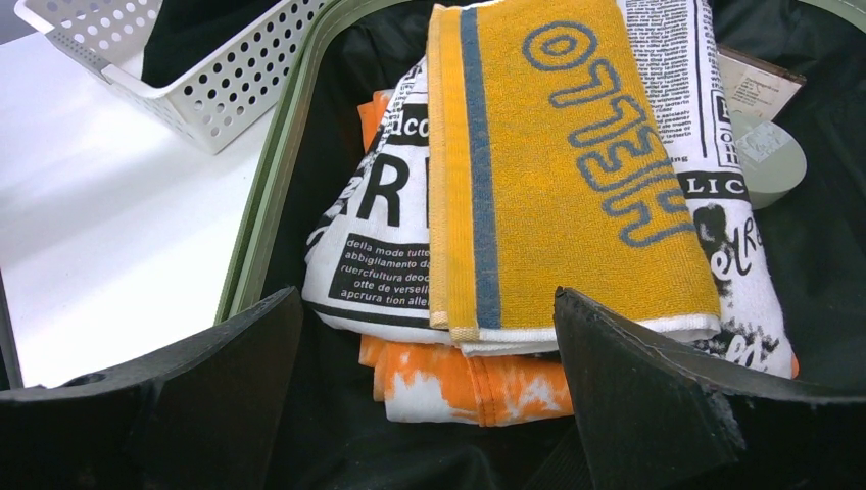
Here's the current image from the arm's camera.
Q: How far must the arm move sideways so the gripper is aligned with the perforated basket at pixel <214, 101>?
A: 0.179 m left
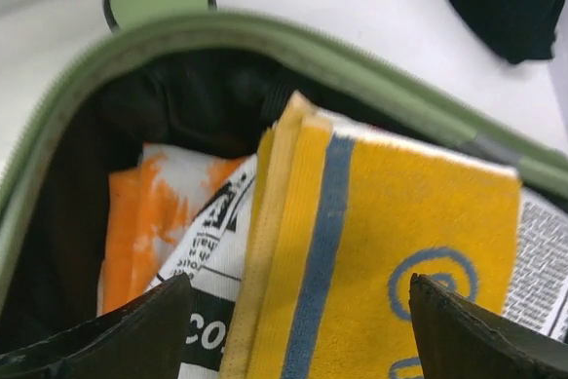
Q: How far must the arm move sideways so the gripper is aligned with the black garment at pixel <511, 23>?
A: 0.169 m right
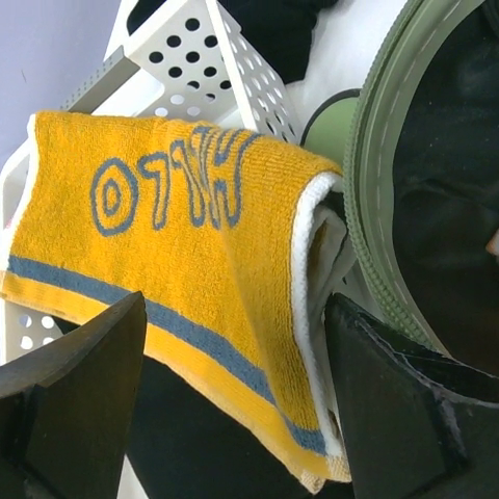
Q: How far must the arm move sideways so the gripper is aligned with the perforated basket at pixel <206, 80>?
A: 0.019 m left
